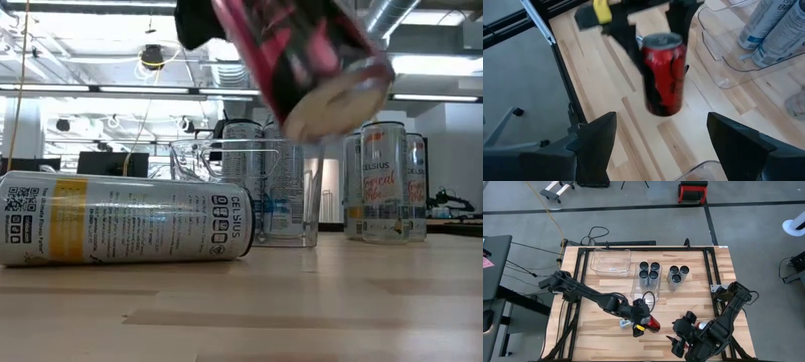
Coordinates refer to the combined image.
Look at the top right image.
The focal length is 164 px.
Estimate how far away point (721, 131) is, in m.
0.088
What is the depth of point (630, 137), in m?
0.372
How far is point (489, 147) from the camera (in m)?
1.194
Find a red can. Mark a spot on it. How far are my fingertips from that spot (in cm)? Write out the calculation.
Where the fingertips would meet: at (662, 119), depth ≈ 10.9 cm
Red can: at (665, 75), depth ≈ 22.2 cm
Forward = object depth - fingertip depth = 22.2 - 10.9 = 11.3 cm
Right of the fingertips ≈ 1.4 cm
Down from the fingertips ≈ -4.0 cm
Straight-line distance = √(forward² + right² + down²) = √(11.3² + 1.4² + (-4.0)²) = 12.1 cm
